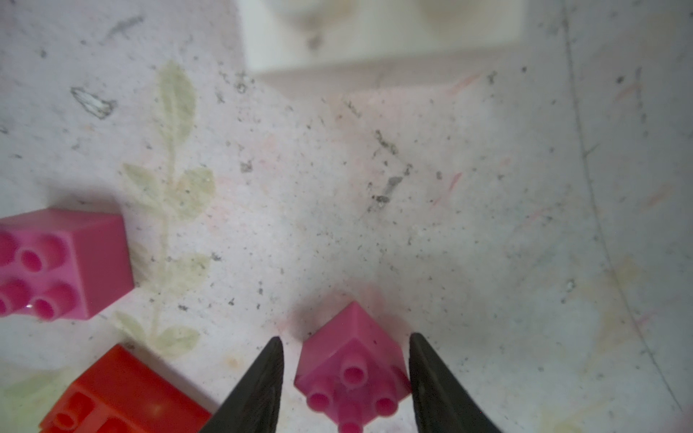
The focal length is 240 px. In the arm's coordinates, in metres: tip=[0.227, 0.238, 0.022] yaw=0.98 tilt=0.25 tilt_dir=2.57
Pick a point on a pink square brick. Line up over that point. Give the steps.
Pink square brick: at (66, 272)
Where the gripper would land: (344, 350)
Offset right in the picture ~ -0.094 m
Offset up in the picture ~ 0.033 m
Picture right, in the arm's axes = (cos(yaw), sin(yaw)) = (cos(0.98), sin(0.98)) = (0.557, 0.830)
Picture up, in the arm's axes = (-sin(yaw), cos(yaw)) = (-0.830, 0.557)
Move = offset right * picture right + offset up * picture up = -0.094 * (0.557, 0.830) + 0.033 * (-0.830, 0.557) = (-0.080, -0.060) m
Target = tip + move = (0.227, 0.238) + (-0.080, -0.060) = (0.147, 0.178) m
Length of the move = sqrt((-0.080)**2 + (-0.060)**2) = 0.100 m
Lined up already (within 0.02 m)? 0.100 >= 0.02, so no
